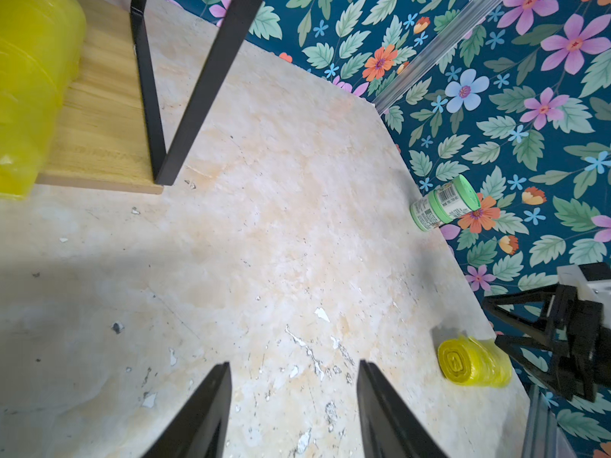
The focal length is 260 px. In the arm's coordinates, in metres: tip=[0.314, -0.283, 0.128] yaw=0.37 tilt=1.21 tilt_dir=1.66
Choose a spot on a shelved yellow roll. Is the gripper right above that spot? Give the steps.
Shelved yellow roll: at (12, 42)
Where the gripper would land: (195, 402)
Offset right in the picture: about -0.159 m
Offset up in the picture: about 0.146 m
Picture right, in the arm's axes = (cos(yaw), sin(yaw)) = (cos(0.37), sin(0.37)) = (0.932, 0.362)
Picture up, in the arm's axes = (-sin(yaw), cos(yaw)) = (-0.362, 0.932)
Move = offset right * picture right + offset up * picture up = -0.159 * (0.932, 0.362) + 0.146 * (-0.362, 0.932) = (-0.201, 0.079) m
New position = tip + move = (0.314, -0.283) + (-0.201, 0.079) = (0.113, -0.204) m
Length of the move = sqrt((-0.201)^2 + 0.079^2) = 0.216 m
Lined up (within 0.02 m)? 0.216 >= 0.02, so no
